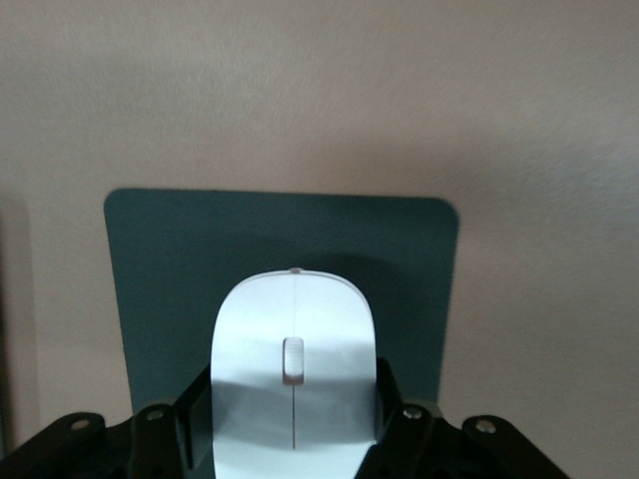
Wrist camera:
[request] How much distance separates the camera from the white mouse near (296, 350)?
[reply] It's roughly 0.125 metres from the lens.
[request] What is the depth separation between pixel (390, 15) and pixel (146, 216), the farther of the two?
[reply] 0.030 metres.
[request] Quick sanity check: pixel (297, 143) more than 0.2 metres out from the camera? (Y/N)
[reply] N
